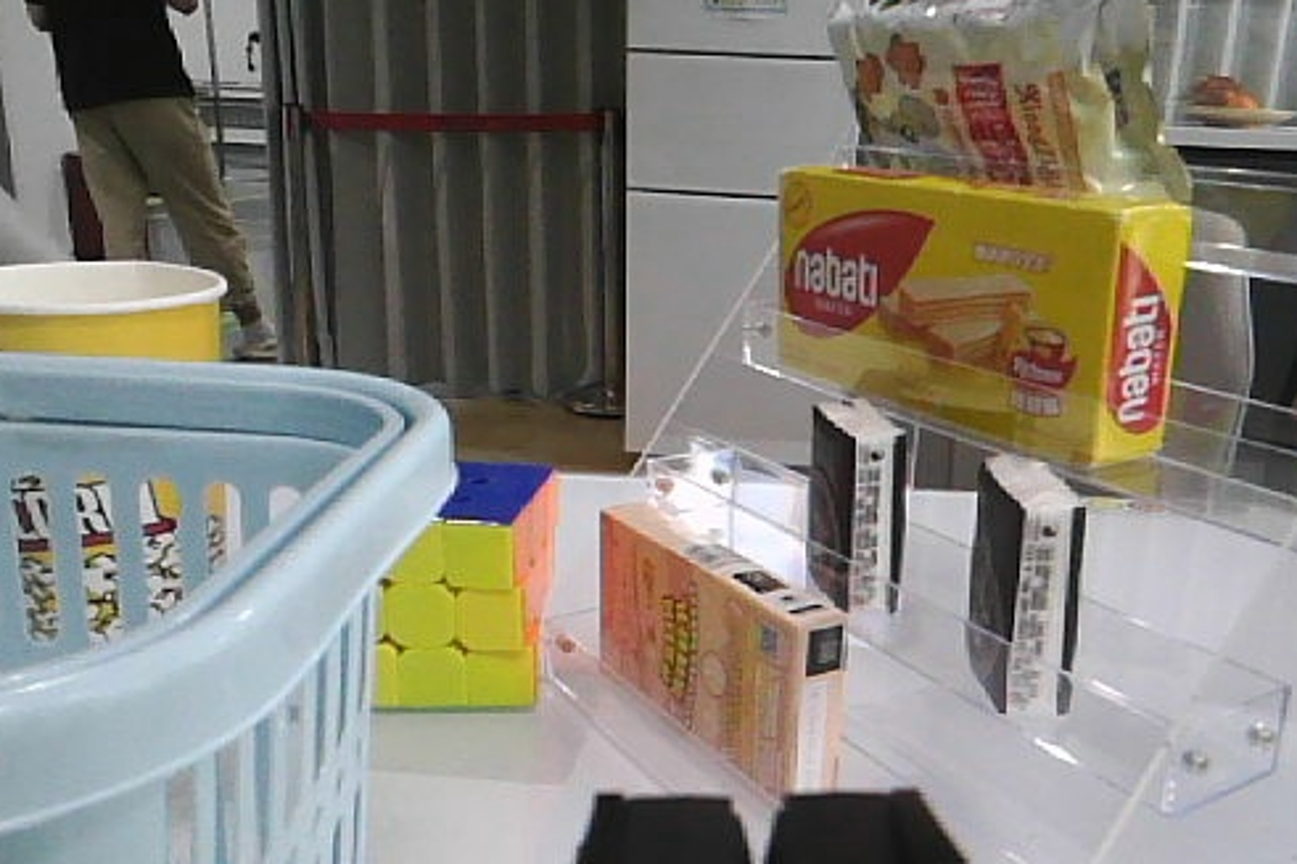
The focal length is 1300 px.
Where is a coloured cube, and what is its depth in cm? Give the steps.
Pixel: (463, 601)
Edge pixels: (457, 707), (476, 462)
Apparent size = sqrt((476 - 457)^2 + (707 - 462)^2) = 246 px
True size: about 11.5 cm
Depth = focal length * true size / apparent size = 1300 * 11.5 / 246 = 60.8 cm
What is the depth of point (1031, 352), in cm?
47.5
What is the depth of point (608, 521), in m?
0.579
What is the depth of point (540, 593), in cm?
60.0
